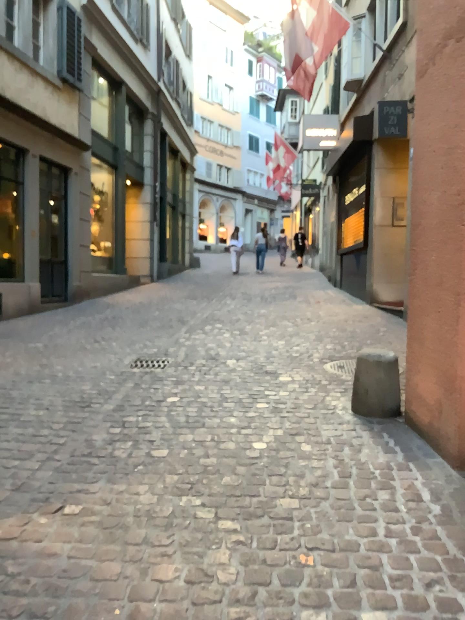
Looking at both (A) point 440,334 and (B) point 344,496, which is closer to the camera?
(B) point 344,496

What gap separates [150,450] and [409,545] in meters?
1.47

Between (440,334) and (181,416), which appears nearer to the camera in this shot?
(440,334)

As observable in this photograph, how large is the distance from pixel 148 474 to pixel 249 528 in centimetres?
70

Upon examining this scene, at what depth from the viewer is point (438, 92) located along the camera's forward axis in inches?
115

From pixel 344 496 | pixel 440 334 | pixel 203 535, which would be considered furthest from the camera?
pixel 440 334

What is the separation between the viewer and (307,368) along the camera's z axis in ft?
15.6

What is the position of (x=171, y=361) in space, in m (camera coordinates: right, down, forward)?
(-0.57, 0.55, 4.97)

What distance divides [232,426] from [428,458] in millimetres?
1165

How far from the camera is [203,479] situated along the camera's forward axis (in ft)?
8.48

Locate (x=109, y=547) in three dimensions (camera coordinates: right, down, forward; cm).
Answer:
(-48, 95, 203)

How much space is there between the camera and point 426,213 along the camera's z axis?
118 inches

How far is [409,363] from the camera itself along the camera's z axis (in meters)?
3.19

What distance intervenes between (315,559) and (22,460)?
1683 millimetres

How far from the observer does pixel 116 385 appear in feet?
13.6

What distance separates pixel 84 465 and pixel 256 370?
7.07 ft

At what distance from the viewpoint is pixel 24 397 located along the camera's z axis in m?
3.80

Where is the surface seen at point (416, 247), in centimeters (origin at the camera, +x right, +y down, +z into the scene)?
(110, -33, 309)

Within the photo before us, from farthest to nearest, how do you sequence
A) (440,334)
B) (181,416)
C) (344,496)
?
(181,416) > (440,334) > (344,496)

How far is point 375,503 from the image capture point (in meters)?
2.35

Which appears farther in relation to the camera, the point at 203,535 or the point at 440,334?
the point at 440,334

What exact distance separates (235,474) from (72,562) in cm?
92

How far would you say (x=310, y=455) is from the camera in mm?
2854
